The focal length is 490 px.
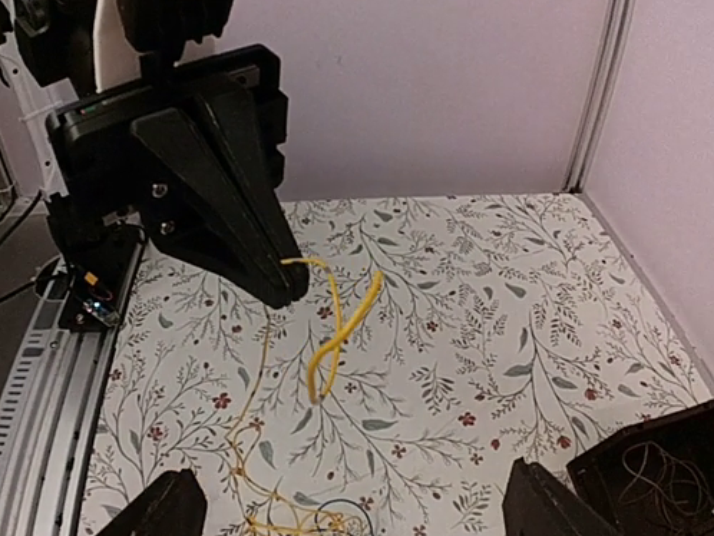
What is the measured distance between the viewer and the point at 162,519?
2.90 inches

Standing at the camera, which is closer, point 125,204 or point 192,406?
point 125,204

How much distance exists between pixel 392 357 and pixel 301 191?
1.262 feet

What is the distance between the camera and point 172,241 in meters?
0.186

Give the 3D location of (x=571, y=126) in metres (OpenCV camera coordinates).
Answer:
(0.376, -0.243, 0.774)

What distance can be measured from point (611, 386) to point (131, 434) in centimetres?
52.0

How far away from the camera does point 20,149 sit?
663mm

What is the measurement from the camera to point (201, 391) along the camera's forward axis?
481 millimetres

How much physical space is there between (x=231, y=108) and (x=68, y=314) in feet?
1.611

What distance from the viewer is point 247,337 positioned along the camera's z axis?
0.541 meters

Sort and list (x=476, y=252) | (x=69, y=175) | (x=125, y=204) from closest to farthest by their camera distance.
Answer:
(x=69, y=175), (x=125, y=204), (x=476, y=252)

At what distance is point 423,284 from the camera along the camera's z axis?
61.5 centimetres

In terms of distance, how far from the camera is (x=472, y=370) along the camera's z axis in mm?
517

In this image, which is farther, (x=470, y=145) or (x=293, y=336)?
(x=470, y=145)

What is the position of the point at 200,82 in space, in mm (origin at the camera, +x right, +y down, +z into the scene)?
(-60, -71, 171)

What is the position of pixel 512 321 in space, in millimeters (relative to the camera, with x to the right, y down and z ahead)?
(189, 66, 573)

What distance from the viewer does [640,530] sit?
366mm

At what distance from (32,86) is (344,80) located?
43.6 cm

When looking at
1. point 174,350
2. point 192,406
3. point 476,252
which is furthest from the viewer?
point 476,252

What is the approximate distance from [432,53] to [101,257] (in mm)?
544

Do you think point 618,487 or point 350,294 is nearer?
point 618,487

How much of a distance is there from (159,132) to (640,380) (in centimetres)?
56.3

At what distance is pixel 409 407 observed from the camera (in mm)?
482
